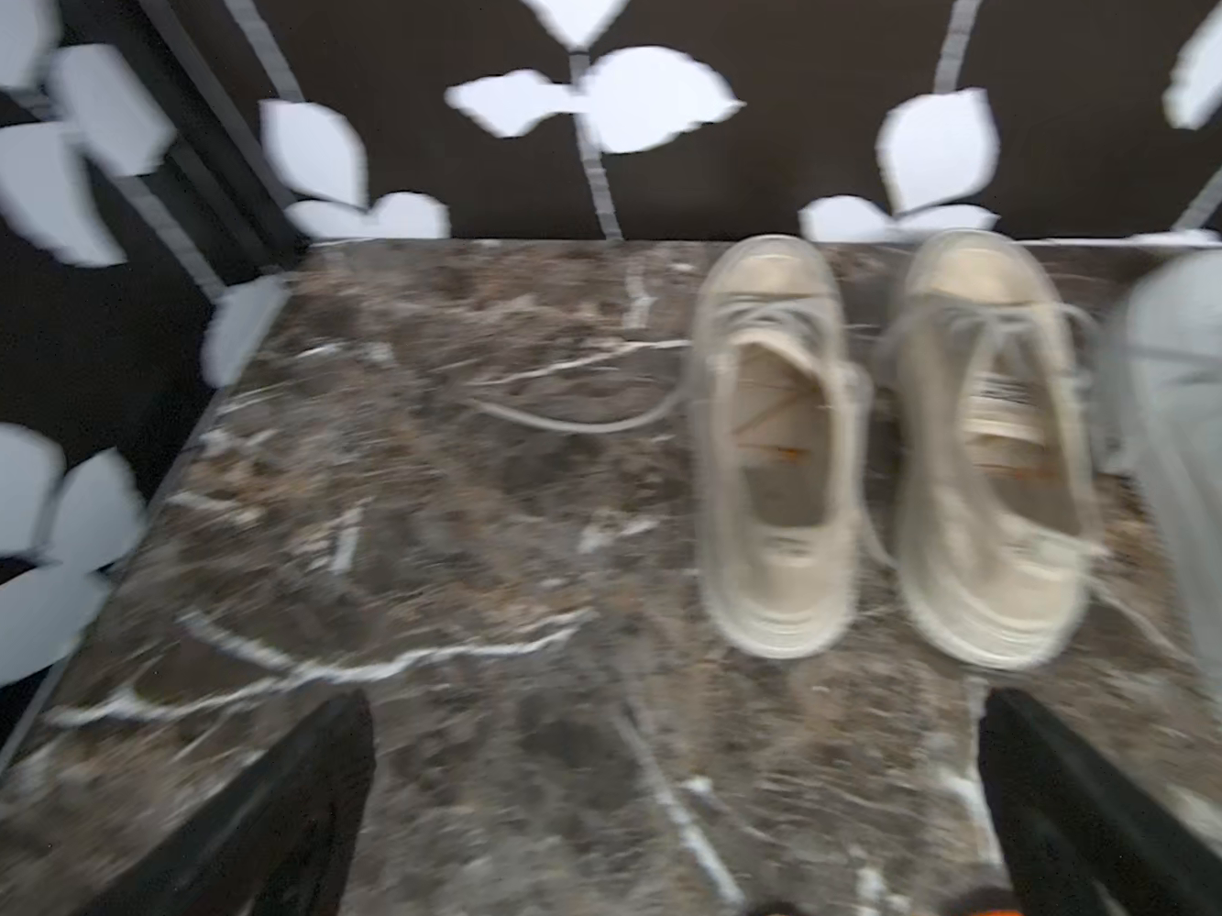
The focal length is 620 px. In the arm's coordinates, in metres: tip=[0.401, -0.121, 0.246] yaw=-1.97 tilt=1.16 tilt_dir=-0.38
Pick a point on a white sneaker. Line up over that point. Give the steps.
White sneaker: pixel (1000, 528)
Going straight down, the gripper lands at: (693, 846)
Gap right in the image ~ 0.134 m
Gap up in the image ~ 0.094 m
Image right, in the arm's axes = (cos(yaw), sin(yaw)) = (cos(-1.97), sin(-1.97)) = (-0.389, -0.921)
Image up, in the arm's axes = (-sin(yaw), cos(yaw)) = (0.921, -0.389)
Move = gap right * image right + gap up * image up = 0.134 * (-0.389, -0.921) + 0.094 * (0.921, -0.389) = (0.034, -0.160) m
Target = tip + move = (0.401, -0.121) + (0.034, -0.160) = (0.435, -0.281) m
Distance to move = sqrt(0.034**2 + (-0.160)**2) = 0.164 m
Already lined up (within 0.02 m)? 0.164 >= 0.02, so no
